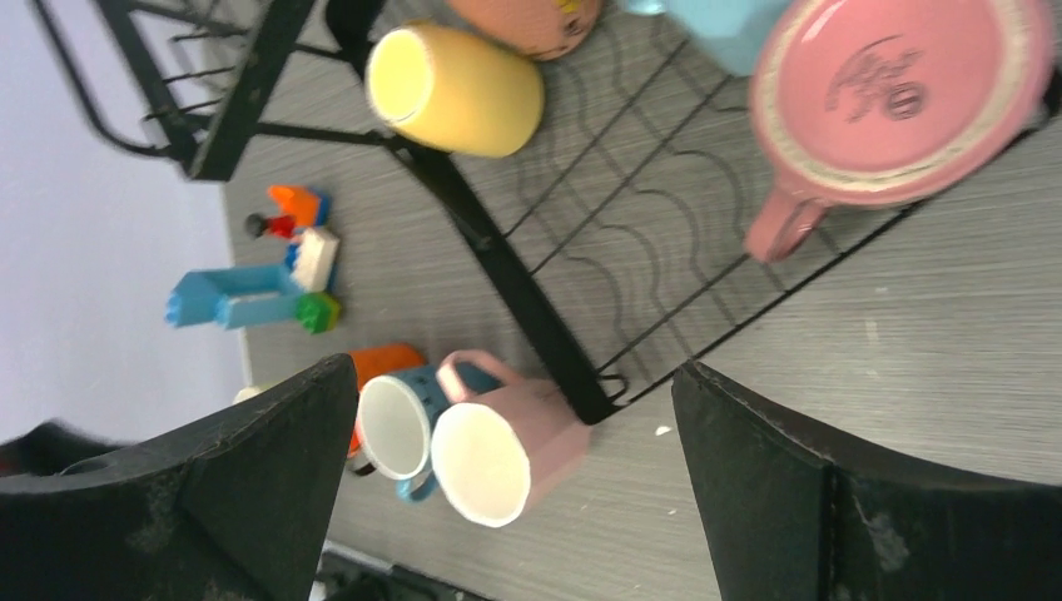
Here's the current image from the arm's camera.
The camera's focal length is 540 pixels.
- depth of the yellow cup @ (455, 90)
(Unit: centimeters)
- 32.9 centimeters
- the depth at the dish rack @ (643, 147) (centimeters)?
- 36.0 centimeters
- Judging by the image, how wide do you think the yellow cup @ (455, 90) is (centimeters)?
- 7.4 centimeters
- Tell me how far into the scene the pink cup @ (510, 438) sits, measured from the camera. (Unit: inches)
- 13.8 inches
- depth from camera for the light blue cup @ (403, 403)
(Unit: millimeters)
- 430 millimeters
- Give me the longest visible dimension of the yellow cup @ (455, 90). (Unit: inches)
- 4.9 inches
